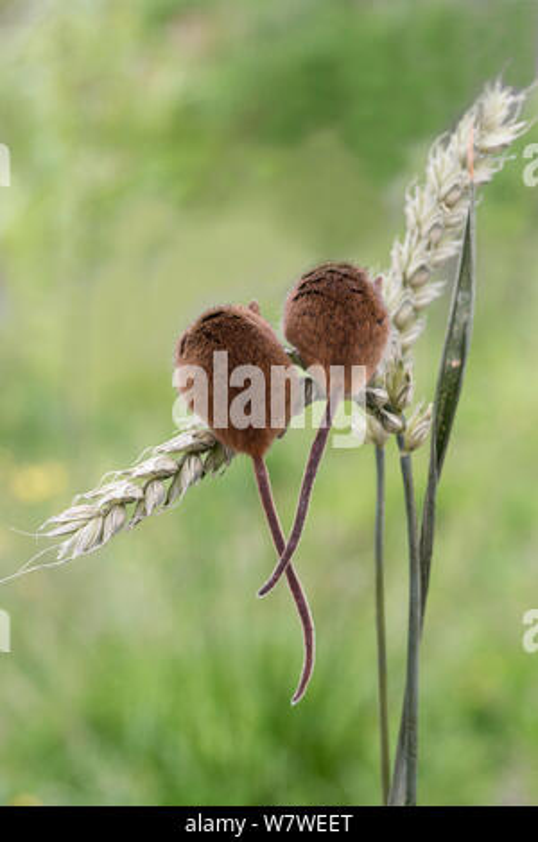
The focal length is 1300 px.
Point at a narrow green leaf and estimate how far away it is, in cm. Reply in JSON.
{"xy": [449, 386], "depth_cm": 34.5}
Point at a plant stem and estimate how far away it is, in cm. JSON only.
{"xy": [411, 654], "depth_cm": 36.2}
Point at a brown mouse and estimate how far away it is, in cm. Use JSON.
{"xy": [244, 439], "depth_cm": 30.6}
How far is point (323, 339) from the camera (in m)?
0.31
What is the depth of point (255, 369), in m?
0.30
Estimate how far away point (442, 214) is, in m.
0.35
